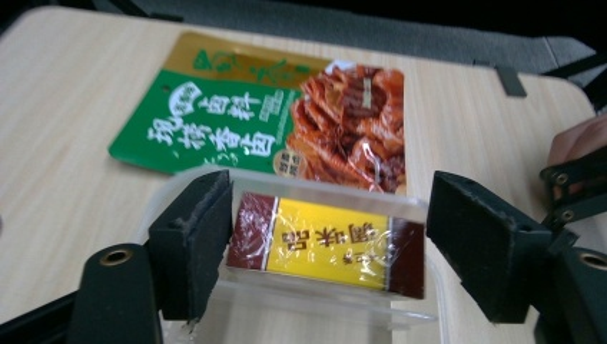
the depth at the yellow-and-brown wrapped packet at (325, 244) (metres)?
0.080 metres.

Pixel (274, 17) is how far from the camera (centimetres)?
138.6 centimetres.

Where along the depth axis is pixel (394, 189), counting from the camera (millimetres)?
243 millimetres.

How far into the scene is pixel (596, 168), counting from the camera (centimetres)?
18.2 centimetres.

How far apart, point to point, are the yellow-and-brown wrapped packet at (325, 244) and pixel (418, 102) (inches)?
10.4 inches.

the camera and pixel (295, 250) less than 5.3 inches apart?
Yep.

